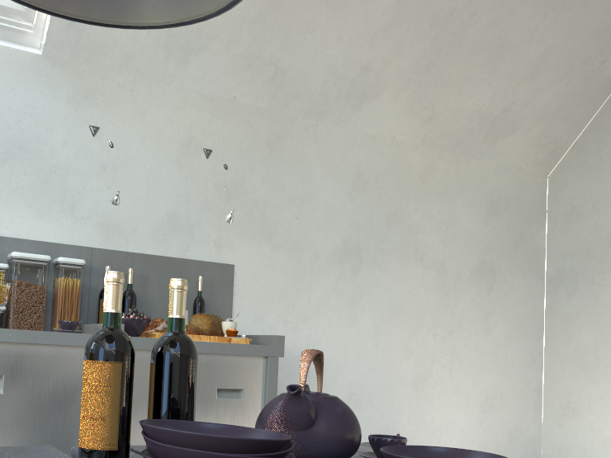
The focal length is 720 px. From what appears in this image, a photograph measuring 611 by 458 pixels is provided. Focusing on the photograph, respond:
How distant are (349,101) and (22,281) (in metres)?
2.10

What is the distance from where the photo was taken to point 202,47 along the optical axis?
12.2 ft

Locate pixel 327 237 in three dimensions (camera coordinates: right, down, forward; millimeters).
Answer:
(126, 50, 4182)

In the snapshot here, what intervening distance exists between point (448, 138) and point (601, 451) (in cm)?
218

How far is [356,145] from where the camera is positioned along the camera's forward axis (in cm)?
437

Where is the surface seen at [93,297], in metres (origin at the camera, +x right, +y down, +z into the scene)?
(-1.02, 0.33, 3.40)

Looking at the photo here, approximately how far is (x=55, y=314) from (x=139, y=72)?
4.26ft

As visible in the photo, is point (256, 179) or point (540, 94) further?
point (540, 94)

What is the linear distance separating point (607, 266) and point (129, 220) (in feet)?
9.94

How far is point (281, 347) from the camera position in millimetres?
3275

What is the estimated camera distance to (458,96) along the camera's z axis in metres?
4.49

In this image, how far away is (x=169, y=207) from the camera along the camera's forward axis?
368cm

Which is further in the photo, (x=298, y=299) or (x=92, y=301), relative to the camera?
(x=298, y=299)

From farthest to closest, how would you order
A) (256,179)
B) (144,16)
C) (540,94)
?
(540,94), (256,179), (144,16)

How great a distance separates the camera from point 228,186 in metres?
3.88

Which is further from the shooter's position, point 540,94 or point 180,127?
point 540,94

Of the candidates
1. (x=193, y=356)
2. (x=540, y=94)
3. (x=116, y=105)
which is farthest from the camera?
(x=540, y=94)

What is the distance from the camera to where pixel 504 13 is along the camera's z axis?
4.22 meters

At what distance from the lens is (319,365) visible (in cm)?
149

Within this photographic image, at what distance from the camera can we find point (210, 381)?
3089 mm

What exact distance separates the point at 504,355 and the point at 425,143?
1488mm

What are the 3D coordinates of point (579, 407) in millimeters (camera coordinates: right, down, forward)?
(1769, 1162, 4719)

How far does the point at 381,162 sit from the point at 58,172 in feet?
6.36
